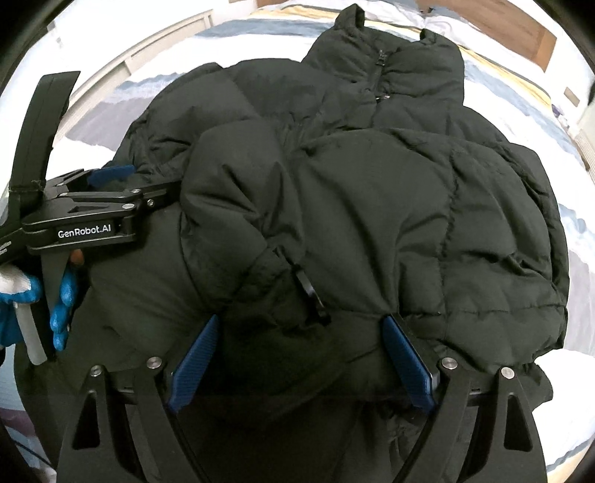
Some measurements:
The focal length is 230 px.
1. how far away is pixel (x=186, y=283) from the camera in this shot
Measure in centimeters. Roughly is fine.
Approximately 11cm.
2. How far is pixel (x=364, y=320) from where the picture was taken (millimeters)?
Looks like 98mm.
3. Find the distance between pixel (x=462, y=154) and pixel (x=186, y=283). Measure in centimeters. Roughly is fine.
They're about 18cm apart.
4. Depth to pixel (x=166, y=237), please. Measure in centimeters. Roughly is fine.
Roughly 11cm.
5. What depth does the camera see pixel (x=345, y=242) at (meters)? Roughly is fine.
Looks like 0.10m.
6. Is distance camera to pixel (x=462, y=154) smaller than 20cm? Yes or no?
yes
